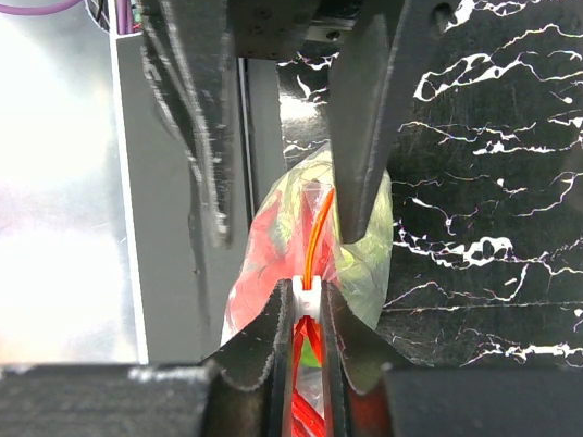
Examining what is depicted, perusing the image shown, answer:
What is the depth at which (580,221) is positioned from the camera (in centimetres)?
36.3

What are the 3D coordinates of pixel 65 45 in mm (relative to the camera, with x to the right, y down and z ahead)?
(-232, -178, 453)

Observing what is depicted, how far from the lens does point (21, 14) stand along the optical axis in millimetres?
462

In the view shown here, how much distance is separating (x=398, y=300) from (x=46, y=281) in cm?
37.1

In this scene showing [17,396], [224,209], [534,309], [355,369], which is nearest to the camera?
[17,396]

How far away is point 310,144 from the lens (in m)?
0.407

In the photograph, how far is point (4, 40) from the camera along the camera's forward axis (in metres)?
0.466

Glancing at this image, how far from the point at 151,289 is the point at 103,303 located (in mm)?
59

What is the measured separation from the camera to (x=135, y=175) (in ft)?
1.439

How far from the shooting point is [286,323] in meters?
0.104

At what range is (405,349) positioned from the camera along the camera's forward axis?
39.5cm

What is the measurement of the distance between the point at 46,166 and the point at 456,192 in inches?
16.44

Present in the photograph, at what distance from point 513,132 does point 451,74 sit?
76 mm

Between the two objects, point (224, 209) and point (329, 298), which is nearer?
point (329, 298)

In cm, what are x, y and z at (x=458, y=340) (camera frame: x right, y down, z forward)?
(15.6, 11.4, 38.5)

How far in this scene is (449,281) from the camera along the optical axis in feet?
1.265

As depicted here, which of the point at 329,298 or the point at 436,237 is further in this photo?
the point at 436,237

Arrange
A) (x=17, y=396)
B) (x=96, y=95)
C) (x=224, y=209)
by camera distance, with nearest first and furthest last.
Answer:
(x=17, y=396) → (x=224, y=209) → (x=96, y=95)

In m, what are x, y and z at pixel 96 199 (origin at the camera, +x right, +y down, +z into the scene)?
(-0.202, -0.019, 0.451)

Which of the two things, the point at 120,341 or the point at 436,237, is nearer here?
the point at 436,237

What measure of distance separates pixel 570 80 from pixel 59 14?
0.500 m

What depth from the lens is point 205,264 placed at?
0.428 metres
